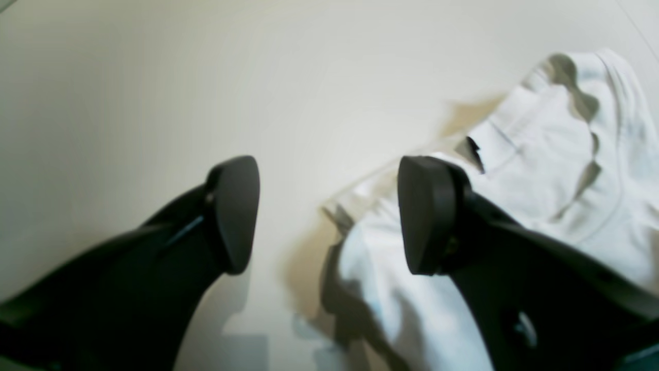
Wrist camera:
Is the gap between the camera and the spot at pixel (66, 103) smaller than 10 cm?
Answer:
nope
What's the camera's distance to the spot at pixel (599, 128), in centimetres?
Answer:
20.9
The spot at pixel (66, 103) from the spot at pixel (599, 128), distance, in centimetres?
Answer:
44.1
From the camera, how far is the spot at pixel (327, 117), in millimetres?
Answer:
243
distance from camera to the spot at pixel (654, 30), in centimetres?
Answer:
26.7
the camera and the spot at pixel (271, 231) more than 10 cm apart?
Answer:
yep
